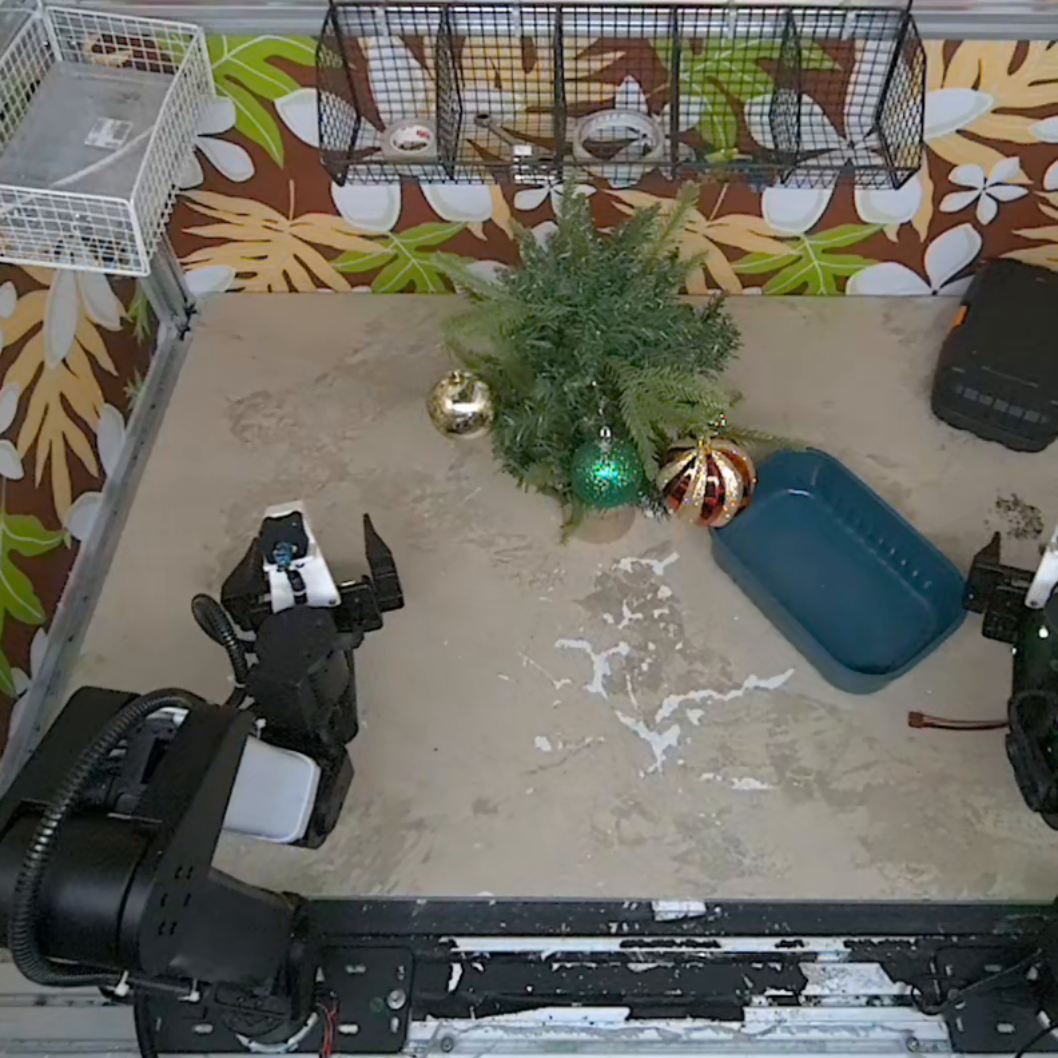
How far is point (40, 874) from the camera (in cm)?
42.5
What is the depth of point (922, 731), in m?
0.894
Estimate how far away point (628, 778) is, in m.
0.871
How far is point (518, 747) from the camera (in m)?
0.887
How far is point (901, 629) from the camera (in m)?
0.898
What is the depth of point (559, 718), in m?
0.906
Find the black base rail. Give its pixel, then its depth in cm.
(382, 977), 76.3 cm
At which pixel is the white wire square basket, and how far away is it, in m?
(71, 136), 0.875 m
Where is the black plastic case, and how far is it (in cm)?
(1013, 345), 115.0 cm
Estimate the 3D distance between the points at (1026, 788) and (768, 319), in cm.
65.8
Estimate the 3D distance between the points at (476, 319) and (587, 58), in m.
0.377
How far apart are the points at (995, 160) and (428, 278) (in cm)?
69.1
